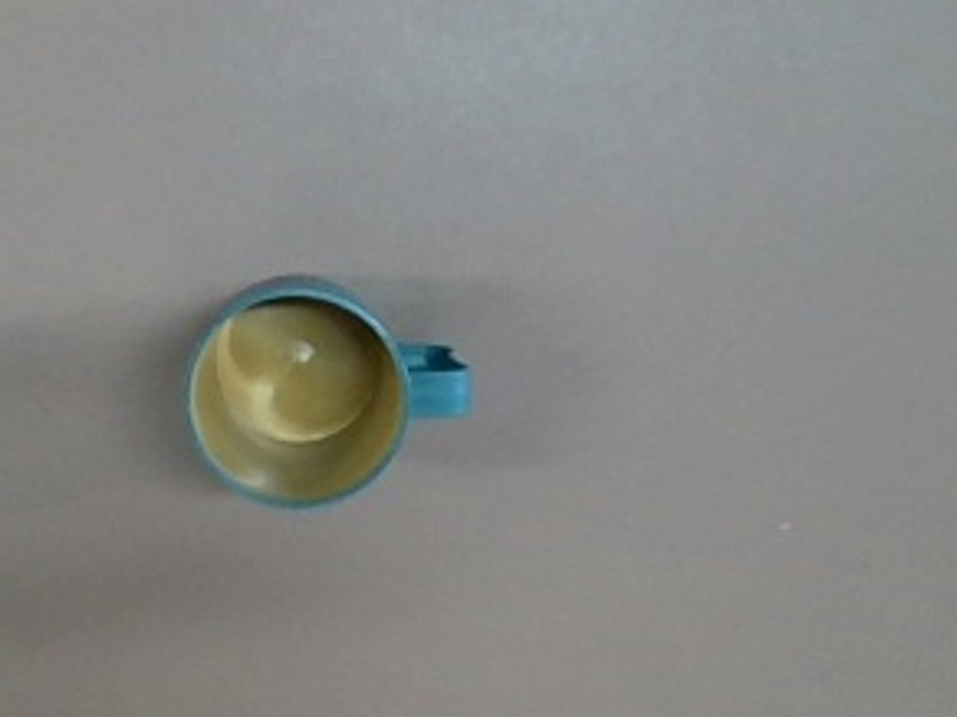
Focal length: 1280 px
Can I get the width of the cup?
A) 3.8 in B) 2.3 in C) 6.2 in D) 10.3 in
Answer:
A)
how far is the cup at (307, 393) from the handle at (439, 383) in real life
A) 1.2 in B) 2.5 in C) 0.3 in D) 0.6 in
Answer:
B)
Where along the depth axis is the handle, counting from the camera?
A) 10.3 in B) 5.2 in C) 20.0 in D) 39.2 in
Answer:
C)
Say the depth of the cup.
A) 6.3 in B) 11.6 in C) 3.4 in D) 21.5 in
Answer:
D)
